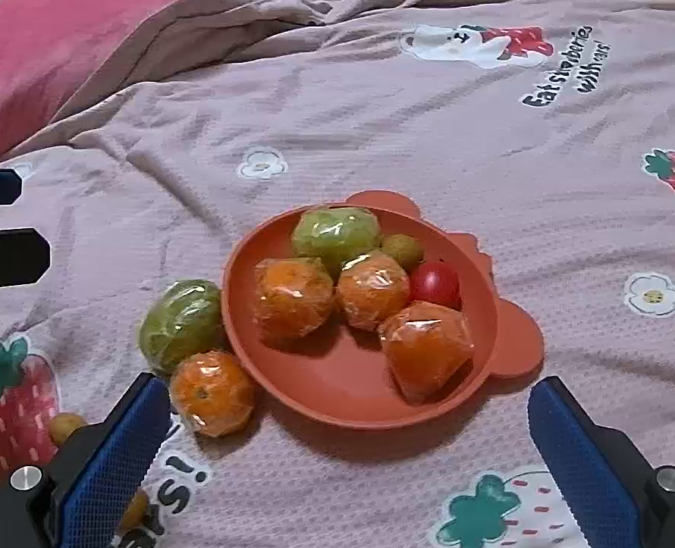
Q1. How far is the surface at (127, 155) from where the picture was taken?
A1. I'd say 36.0 cm.

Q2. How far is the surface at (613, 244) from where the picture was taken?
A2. I'd say 24.0 cm.

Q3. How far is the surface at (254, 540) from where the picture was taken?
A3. I'd say 17.8 cm.

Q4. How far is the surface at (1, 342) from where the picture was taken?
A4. I'd say 25.1 cm.

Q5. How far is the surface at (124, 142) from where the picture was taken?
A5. I'd say 37.1 cm.

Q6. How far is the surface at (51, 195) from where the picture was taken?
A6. I'd say 34.7 cm.

